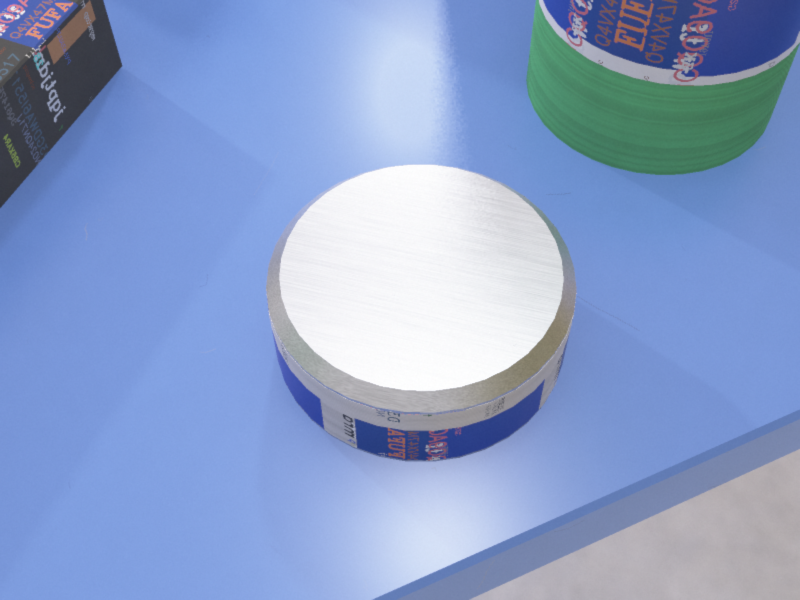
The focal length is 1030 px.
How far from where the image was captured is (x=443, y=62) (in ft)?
1.25

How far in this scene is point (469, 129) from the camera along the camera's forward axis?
359 mm

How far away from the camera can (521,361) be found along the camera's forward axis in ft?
0.86

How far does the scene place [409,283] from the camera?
0.28 metres

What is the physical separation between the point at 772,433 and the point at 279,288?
145 mm

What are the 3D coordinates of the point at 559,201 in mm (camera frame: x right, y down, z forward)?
(53, -33, 340)

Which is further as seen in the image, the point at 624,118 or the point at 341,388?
the point at 624,118

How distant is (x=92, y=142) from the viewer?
357 mm

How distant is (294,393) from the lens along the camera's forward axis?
287mm

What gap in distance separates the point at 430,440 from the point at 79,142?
0.570 ft

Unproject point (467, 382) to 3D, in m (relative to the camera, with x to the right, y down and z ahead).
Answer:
(0.017, 0.021, 0.258)

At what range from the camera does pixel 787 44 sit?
0.32 meters

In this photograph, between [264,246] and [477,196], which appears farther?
[264,246]

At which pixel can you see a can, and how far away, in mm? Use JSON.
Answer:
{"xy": [420, 311], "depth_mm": 271}

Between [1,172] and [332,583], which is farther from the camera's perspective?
[1,172]

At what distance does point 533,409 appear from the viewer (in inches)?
11.15

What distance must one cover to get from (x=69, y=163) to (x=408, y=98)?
120 mm

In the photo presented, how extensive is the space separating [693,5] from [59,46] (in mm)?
202
